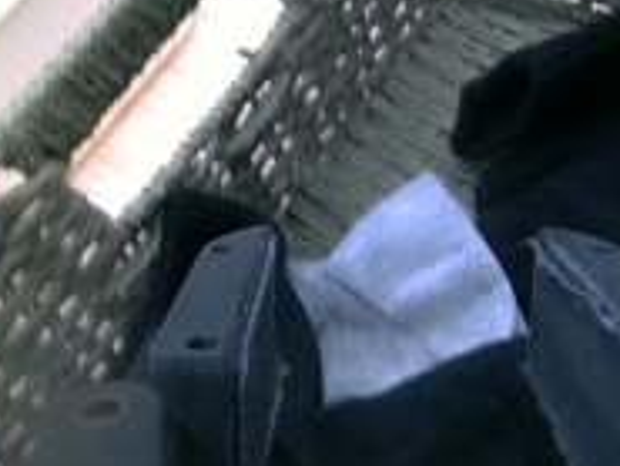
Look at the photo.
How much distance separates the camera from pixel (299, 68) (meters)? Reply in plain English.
Measured from the camera, pixel (299, 68) is 0.225 meters away.
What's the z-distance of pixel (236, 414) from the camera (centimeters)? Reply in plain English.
From the lens, pixel (236, 414) is about 7.3 centimeters away.
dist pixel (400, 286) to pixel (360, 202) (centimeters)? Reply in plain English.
The Euclidean distance from pixel (400, 286) to pixel (360, 202) measures 5.5 centimeters.
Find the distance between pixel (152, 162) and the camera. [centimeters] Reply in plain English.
Seen from the camera, pixel (152, 162) lies at a depth of 29.7 centimeters.
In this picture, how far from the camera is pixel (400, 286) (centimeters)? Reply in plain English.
Along the camera's viewing axis, pixel (400, 286) is 20.3 centimeters out.
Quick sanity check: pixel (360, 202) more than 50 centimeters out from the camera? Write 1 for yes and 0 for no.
0
